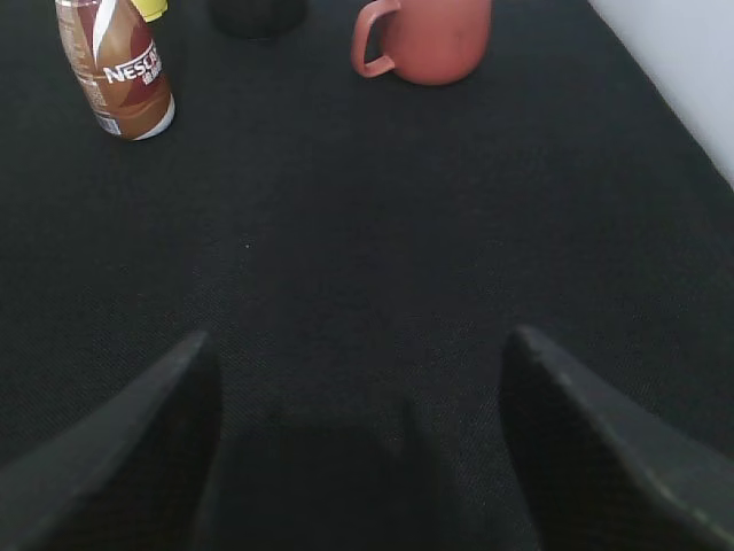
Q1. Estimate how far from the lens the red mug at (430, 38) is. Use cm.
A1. Estimated at 37.1 centimetres.

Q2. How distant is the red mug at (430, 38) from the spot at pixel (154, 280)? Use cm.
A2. I'd say 23.1 centimetres.

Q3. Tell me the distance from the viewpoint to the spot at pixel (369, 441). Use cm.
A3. 24.5 centimetres from the camera.

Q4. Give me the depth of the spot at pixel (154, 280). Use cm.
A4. Around 29.7 centimetres.

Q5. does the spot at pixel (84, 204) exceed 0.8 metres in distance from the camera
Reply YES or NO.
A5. NO

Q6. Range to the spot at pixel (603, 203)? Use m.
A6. Roughly 0.329 metres from the viewpoint.

